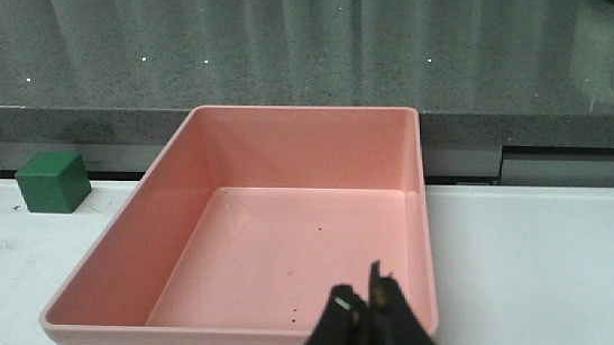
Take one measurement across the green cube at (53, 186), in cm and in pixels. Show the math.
True size: about 6.5 cm
Edge pixels: (53, 152), (53, 211)
Size in pixels = 211 - 152 = 59 px
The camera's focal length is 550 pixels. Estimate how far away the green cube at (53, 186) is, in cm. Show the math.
Depth = focal length * true size / size in pixels = 550 * 6.5 / 59 = 60.6 cm
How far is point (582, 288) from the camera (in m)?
0.495
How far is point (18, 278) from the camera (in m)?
0.519
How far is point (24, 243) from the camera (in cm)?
56.3
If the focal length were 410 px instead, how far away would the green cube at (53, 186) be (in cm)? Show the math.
Depth = focal length * true size / size in pixels = 410 * 6.5 / 59 = 45.2 cm
